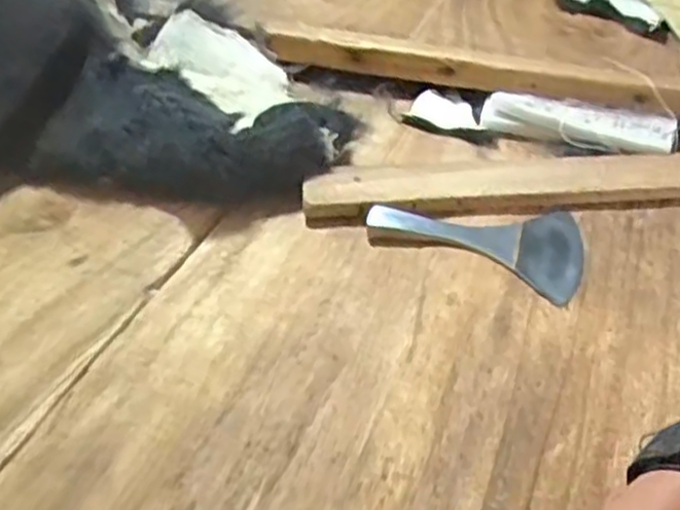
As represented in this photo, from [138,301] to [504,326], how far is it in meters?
0.214

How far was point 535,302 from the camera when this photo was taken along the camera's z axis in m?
0.434

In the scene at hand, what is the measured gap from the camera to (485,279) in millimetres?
453

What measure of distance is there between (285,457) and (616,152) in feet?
1.111

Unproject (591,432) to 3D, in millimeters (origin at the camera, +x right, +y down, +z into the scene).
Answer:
(125, 89, 360)

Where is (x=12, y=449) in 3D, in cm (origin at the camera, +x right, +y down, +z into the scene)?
(-15.1, 9.3, 39.3)

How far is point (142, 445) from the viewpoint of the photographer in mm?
381

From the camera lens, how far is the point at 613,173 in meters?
0.506

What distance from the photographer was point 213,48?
622 mm

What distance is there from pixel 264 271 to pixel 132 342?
8.3 centimetres

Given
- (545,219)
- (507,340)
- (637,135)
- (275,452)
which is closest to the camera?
(275,452)

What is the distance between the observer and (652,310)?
16.72 inches

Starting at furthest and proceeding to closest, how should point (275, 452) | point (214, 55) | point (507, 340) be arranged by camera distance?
point (214, 55)
point (507, 340)
point (275, 452)

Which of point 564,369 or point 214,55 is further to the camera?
point 214,55

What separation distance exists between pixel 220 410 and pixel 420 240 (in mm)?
165

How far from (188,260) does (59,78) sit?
169mm

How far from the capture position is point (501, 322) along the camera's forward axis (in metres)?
0.422

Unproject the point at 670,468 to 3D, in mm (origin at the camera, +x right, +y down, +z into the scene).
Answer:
(111, 73, 239)

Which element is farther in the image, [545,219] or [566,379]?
[545,219]

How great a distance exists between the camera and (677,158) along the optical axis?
0.525 metres

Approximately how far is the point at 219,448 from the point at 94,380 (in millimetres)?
86

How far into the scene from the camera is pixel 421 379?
1.292 feet
